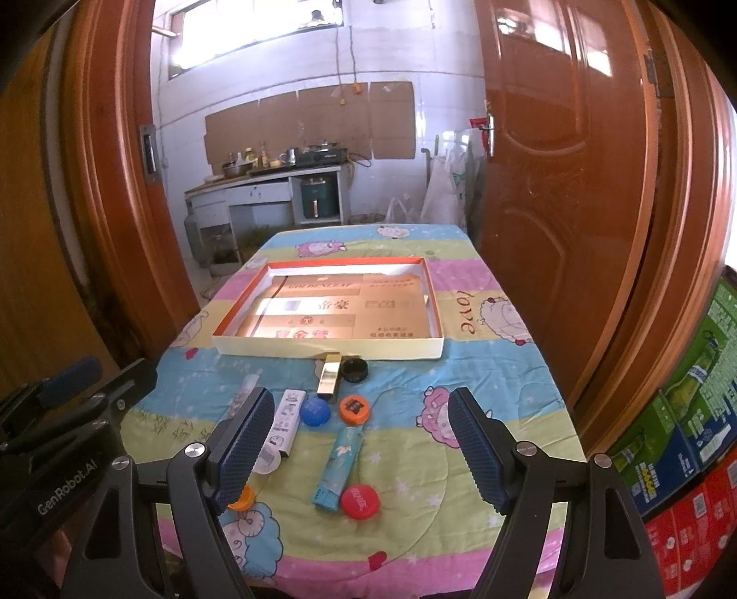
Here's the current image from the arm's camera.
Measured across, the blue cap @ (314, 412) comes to 0.031 m.
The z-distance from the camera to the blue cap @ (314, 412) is 0.265 m.
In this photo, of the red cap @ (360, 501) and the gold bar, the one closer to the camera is the red cap.
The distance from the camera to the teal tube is 0.223 m.
